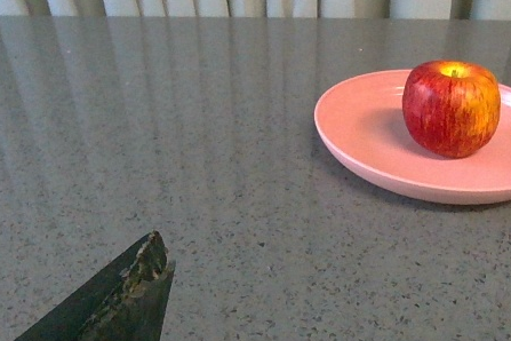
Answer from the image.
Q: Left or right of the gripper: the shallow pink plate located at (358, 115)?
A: I'm going with right.
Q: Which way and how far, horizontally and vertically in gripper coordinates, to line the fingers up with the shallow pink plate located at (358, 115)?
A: The gripper should go 0.035 m to the right and 0.109 m down.
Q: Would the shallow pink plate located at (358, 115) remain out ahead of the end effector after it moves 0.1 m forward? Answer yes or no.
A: yes
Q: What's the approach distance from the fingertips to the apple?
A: Approximately 0.206 m.
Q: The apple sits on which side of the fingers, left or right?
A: The apple? right.
